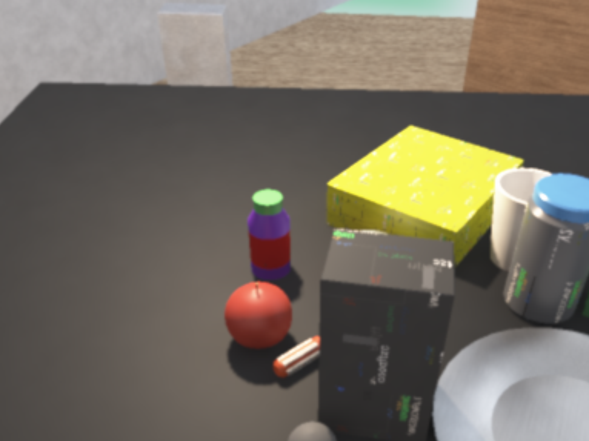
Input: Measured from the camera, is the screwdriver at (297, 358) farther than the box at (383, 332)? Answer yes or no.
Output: Yes
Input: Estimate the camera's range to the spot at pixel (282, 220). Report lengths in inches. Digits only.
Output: 24.6
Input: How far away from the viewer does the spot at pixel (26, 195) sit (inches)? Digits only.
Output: 31.9
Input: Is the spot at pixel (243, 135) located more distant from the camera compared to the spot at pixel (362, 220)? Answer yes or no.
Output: Yes
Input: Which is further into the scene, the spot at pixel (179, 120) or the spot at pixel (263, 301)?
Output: spot at pixel (179, 120)
